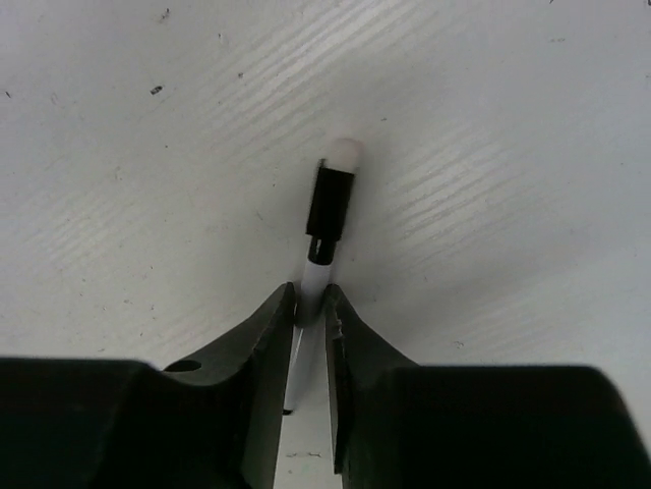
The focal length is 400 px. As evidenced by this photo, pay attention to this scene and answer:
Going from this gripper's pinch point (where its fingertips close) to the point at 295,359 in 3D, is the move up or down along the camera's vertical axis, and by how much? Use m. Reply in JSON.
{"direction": "down", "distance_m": 0.027}

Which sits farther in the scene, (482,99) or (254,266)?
(254,266)

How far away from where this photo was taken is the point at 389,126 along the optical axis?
12.6 cm

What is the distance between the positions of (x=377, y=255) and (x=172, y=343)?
9.2 centimetres

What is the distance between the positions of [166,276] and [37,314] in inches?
2.43

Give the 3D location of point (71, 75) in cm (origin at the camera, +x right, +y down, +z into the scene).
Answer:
(-8.2, -5.6, 12.7)

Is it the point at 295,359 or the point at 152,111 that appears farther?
the point at 295,359

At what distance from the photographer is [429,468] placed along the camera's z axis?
30 millimetres

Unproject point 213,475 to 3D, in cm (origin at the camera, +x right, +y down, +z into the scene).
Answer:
(-1.6, 3.2, 5.6)

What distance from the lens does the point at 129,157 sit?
0.136m

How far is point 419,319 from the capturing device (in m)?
0.150

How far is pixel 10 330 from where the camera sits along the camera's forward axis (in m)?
0.167

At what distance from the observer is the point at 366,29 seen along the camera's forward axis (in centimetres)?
11.6

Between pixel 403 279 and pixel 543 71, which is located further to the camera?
pixel 403 279

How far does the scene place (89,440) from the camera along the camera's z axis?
3.1 cm

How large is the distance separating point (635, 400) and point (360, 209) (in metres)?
0.135

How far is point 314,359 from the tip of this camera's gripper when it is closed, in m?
0.029

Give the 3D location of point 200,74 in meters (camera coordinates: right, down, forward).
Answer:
(-0.039, -0.055, 0.124)

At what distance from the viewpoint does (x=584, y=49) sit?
0.114 metres

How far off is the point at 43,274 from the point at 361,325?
0.132 meters

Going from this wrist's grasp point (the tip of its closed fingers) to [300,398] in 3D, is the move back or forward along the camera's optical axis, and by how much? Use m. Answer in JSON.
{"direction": "forward", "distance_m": 0.020}

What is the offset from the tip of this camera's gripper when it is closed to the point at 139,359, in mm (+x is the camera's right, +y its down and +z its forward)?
(-74, 30, 22)

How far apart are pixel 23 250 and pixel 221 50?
0.109 m

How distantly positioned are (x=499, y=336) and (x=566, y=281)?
31mm

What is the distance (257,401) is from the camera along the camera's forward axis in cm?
7.2
